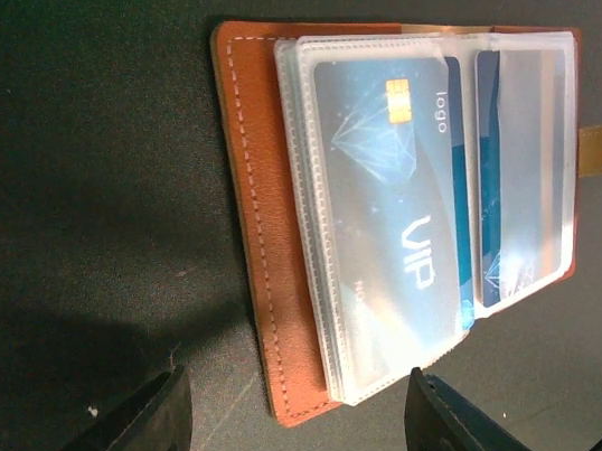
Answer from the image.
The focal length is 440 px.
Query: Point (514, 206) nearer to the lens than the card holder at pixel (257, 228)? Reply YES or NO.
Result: NO.
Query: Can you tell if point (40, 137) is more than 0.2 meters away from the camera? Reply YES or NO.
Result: NO.
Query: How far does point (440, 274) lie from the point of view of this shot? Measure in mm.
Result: Its depth is about 134 millimeters.
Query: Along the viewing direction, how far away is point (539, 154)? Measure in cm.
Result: About 16.2 centimeters from the camera.
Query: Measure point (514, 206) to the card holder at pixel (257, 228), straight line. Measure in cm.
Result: Approximately 9.8 centimeters.
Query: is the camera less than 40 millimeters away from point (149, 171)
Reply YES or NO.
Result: NO.
